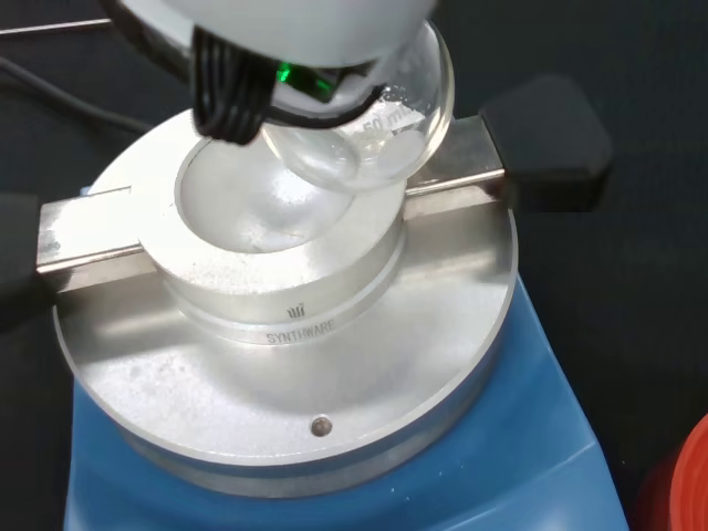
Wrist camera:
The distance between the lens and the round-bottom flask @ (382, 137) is 160 mm.
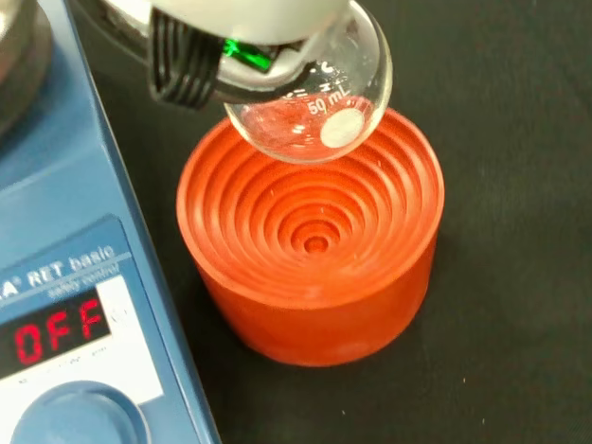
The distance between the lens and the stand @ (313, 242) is 239 mm.
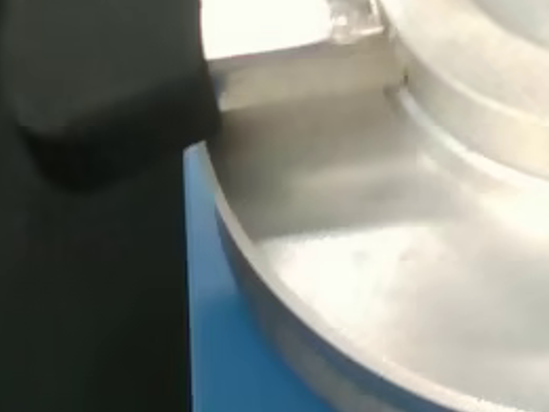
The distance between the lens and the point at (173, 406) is 291 mm.
